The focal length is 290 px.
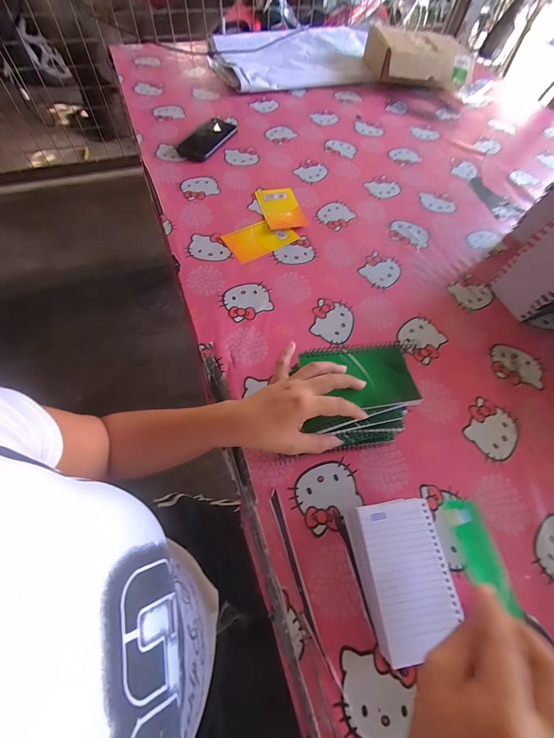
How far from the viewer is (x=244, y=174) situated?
670 mm

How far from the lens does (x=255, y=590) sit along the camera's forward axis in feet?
1.51

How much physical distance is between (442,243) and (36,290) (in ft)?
6.33

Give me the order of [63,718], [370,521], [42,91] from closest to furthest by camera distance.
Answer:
[63,718] < [370,521] < [42,91]

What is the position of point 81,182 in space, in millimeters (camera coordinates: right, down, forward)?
(-801, -762, 1205)

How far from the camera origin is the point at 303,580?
0.32m

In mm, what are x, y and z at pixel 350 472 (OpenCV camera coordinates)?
(94, 132, 379)

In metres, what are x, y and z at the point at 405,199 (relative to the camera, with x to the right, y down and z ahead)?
(0.284, -0.375, 0.653)

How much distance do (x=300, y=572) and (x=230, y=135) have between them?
89.5 cm

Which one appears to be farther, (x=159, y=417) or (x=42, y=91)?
(x=42, y=91)

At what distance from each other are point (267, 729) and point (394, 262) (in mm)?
711

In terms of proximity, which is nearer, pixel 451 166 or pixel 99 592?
pixel 99 592

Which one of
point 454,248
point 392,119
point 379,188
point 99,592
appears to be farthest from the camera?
point 392,119

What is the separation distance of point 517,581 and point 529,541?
0.161ft

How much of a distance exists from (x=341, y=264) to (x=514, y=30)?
177.4cm

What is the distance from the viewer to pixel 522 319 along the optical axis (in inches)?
20.08

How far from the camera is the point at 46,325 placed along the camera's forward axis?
5.069 feet

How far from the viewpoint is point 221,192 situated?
0.62 metres

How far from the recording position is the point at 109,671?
0.16 metres

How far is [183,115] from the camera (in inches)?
29.53

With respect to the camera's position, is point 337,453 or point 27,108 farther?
point 27,108

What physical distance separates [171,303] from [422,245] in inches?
51.68

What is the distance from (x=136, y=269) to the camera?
1.65 m
